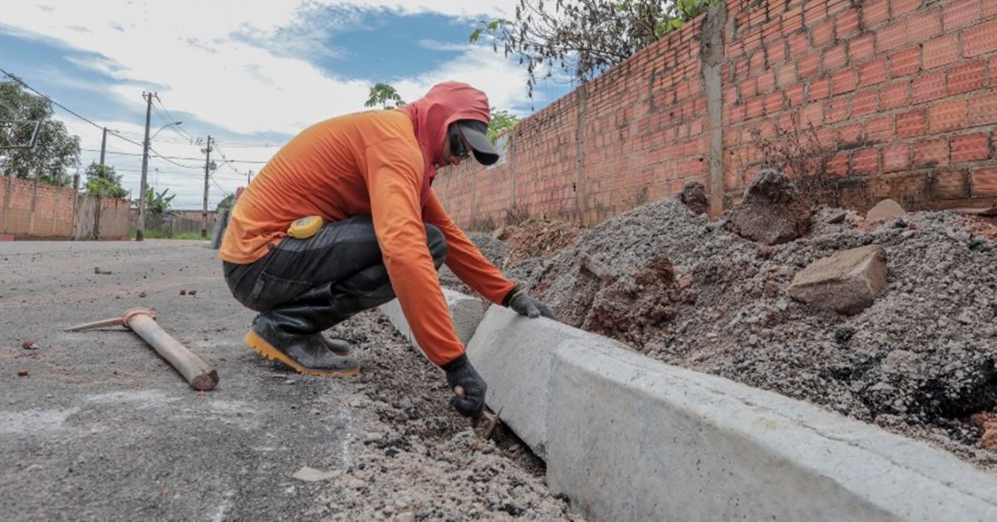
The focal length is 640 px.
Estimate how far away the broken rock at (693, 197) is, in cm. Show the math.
Edge pixels: (695, 181), (695, 213)
Physical size ≈ 21.0 cm
Size in pixels = 213 − 181 = 32 px
Distance = focal length × physical size / size in pixels = 640 × 21.0 / 32 = 420.0 cm
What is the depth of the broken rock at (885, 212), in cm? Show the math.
Edge pixels: (865, 220), (905, 210)
Physical size ≈ 18.9 cm
Size in pixels = √((905 − 865)² + (220 − 210)²) = 41 px
Distance = focal length × physical size / size in pixels = 640 × 18.9 / 41 = 295.0 cm
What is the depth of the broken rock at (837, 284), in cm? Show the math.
Edge pixels: (787, 293), (888, 270)
Physical size ≈ 36.3 cm
Size in pixels = √((888 − 787)² + (293 − 270)²) = 104 px
Distance = focal length × physical size / size in pixels = 640 × 36.3 / 104 = 223.4 cm
